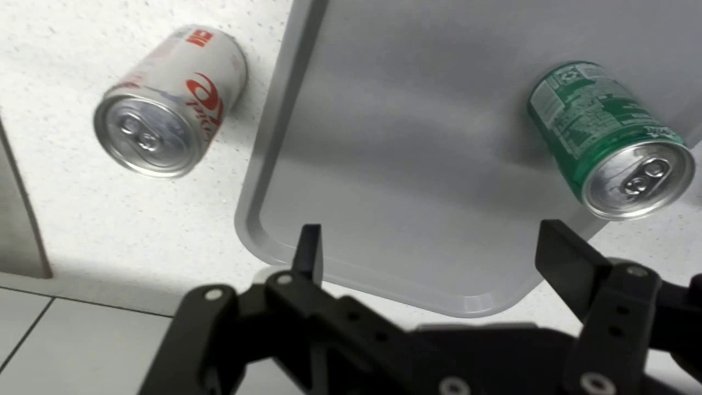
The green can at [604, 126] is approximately 5.7 cm in width.
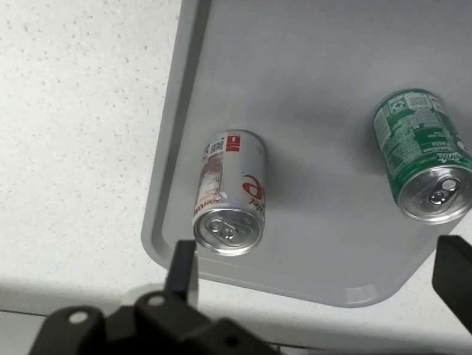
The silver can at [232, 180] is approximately 5.2 cm in width.
